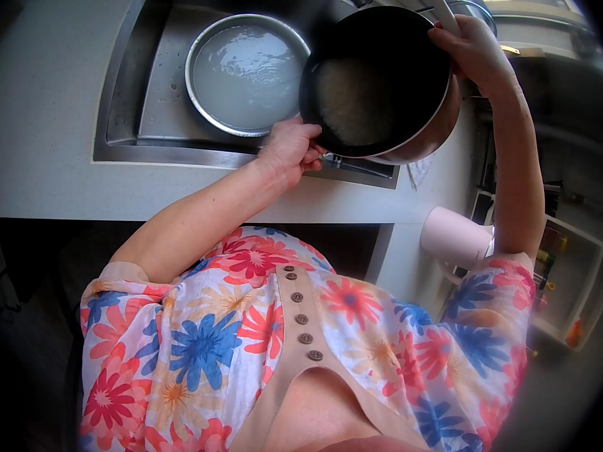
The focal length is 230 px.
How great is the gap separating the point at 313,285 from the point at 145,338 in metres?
0.168

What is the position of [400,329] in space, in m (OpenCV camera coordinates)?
(0.092, 0.096, 0.187)

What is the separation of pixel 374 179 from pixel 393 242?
0.199 m

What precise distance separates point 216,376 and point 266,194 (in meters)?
0.189

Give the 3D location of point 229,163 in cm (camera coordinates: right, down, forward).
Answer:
(-10.4, -9.0, 31.6)

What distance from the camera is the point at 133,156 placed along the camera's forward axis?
0.847ft

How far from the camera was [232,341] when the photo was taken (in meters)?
0.146

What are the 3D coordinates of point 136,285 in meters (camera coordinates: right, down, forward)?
(-0.147, 0.055, 0.164)

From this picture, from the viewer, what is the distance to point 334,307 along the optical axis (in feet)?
0.704

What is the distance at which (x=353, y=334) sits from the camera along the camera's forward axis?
188mm

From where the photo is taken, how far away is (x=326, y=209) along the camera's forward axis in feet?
1.419

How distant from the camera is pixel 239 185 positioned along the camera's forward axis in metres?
0.232

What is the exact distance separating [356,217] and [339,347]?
1.111ft

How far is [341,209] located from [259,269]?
0.233 m

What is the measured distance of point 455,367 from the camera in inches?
5.13

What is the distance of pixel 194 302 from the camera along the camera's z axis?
17.9cm

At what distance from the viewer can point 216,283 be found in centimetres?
20.7

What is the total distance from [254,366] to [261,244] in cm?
21.0
